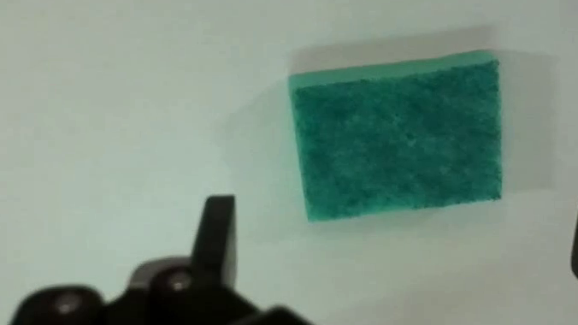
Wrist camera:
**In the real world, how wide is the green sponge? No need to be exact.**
87 mm

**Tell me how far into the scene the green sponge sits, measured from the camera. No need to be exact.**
266 mm

